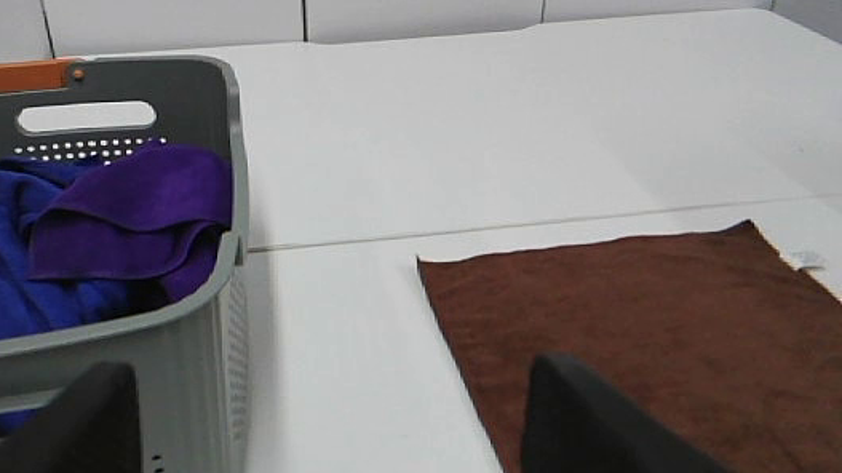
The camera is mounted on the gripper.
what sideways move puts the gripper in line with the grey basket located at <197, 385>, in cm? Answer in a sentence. The off-center distance of the grey basket located at <197, 385> from the gripper centerline is 6.2 cm to the left.
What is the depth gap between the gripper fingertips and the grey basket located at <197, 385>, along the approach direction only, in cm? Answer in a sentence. Moving straight along its axis, the tool tip reaches the level of the grey basket located at <197, 385> after 23.7 cm.
